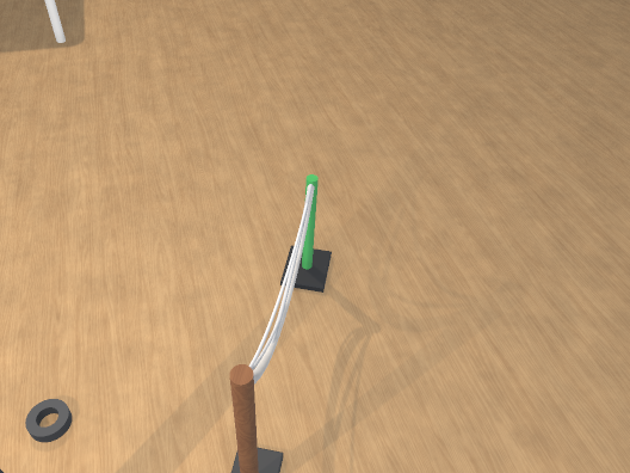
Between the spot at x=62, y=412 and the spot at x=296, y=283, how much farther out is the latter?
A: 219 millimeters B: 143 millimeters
A: 219 millimeters
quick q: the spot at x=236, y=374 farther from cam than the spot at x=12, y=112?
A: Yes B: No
B: No
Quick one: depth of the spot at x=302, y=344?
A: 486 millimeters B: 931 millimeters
B: 931 millimeters
